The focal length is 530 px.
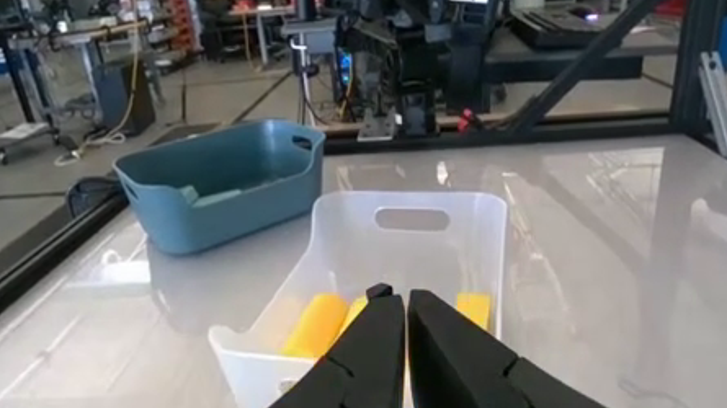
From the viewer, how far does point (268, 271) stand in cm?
43.4

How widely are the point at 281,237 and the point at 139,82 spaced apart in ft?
12.496

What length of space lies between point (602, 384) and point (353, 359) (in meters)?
0.324

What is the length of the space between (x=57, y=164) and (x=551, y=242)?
340.4 centimetres

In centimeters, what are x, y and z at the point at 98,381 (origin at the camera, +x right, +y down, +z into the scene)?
(-16.9, 11.3, 33.1)

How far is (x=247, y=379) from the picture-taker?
242mm

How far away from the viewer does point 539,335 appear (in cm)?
38.8

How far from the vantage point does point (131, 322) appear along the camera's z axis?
38.6cm

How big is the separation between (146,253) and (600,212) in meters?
0.445

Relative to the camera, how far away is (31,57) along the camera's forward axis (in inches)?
146.33

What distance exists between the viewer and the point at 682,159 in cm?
62.4

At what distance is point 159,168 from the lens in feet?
1.943

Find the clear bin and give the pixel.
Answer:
(401, 230)

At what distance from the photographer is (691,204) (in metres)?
0.530

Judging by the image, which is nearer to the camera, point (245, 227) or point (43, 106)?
point (245, 227)

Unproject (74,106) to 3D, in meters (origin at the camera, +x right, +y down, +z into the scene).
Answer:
(-2.204, -0.740, 4.002)

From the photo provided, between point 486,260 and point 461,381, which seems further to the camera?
point 486,260

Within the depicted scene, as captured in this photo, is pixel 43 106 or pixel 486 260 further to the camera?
pixel 43 106
